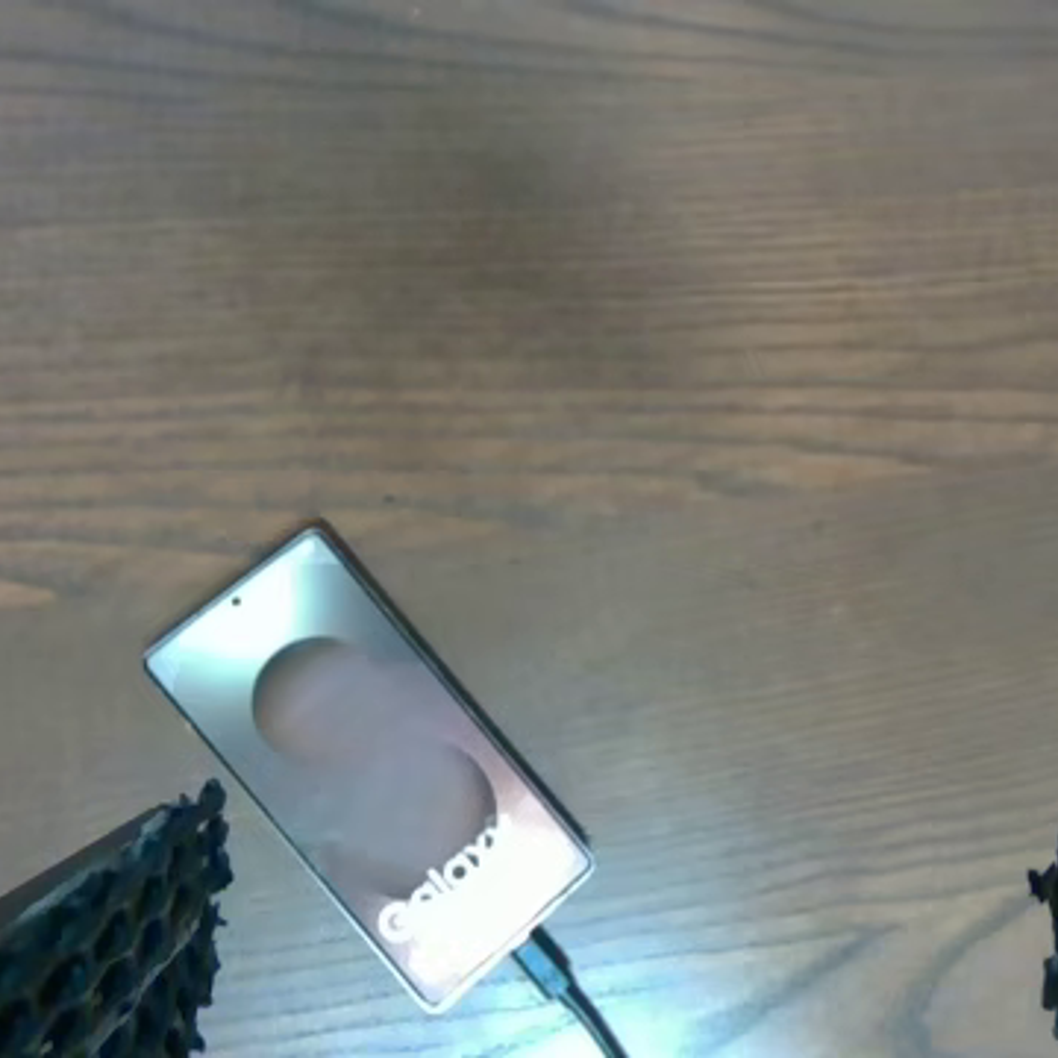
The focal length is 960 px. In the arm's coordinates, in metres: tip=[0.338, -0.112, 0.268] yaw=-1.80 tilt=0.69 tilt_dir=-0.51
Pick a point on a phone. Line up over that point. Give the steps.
Phone: at (345, 730)
Going straight down, the gripper lands at: (491, 764)
Gap right in the picture ≈ -0.052 m
Gap up in the picture ≈ 0.011 m
Picture right, in the arm's axes = (cos(yaw), sin(yaw)) = (cos(-1.80), sin(-1.80)) = (-0.227, -0.974)
Picture up, in the arm's axes = (-sin(yaw), cos(yaw)) = (0.974, -0.227)
Move = gap right * picture right + gap up * picture up = -0.052 * (-0.227, -0.974) + 0.011 * (0.974, -0.227) = (0.023, 0.048) m
Goal = tip + move = (0.338, -0.112) + (0.023, 0.048) = (0.361, -0.064) m
Length of the move = sqrt(0.023^2 + 0.048^2) = 0.053 m
Lined up to begin with (within 0.02 m)? 0.053 >= 0.02, so no
